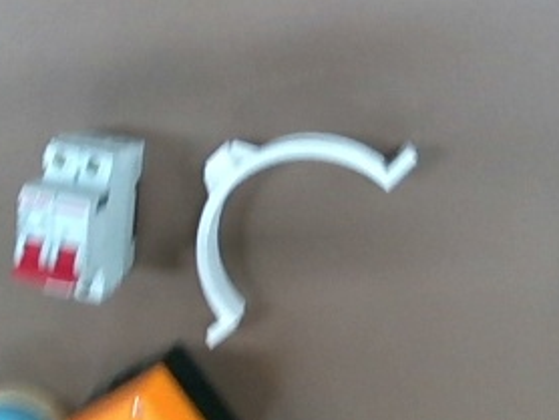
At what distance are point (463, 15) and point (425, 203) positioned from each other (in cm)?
9.8

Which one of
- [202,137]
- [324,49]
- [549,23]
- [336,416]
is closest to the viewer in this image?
[549,23]

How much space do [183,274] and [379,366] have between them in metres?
0.120

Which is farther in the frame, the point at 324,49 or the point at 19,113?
the point at 19,113

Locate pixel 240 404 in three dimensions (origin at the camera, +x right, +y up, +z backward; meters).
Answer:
(-0.022, -0.113, -0.461)

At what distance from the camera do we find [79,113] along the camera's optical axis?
1.404 feet

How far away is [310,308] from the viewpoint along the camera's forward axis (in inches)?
17.03

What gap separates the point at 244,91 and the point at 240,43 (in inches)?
0.98

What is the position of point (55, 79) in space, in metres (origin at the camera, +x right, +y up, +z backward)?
(-0.121, 0.071, -0.425)

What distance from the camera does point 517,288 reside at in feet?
1.323

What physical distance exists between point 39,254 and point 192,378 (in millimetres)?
118

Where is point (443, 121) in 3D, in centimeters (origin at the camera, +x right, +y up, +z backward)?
(8.2, 4.5, -38.5)

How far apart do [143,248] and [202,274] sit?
46 millimetres

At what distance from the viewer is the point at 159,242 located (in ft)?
1.447

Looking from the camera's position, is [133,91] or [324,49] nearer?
[324,49]

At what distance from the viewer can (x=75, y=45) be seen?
41.7cm

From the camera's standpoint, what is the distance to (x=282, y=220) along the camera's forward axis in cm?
42.0

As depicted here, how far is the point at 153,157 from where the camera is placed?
0.426 meters

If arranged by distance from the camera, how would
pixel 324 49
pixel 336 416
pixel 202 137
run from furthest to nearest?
pixel 336 416
pixel 202 137
pixel 324 49

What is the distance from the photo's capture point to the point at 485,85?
375 mm

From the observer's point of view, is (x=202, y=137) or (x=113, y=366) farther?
(x=113, y=366)

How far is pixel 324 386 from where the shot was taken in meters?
0.445

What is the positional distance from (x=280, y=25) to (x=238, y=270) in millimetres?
137
